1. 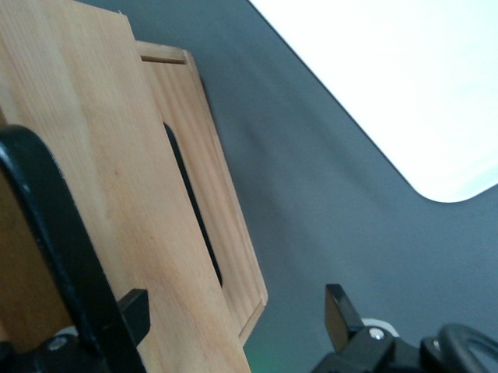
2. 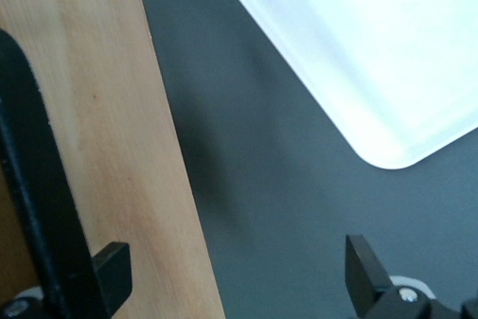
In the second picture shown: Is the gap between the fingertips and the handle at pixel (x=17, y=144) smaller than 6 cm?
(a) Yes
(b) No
(b) No
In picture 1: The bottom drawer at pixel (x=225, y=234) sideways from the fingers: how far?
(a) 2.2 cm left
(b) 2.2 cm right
(a) 2.2 cm left
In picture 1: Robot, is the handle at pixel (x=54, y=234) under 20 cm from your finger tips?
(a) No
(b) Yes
(b) Yes
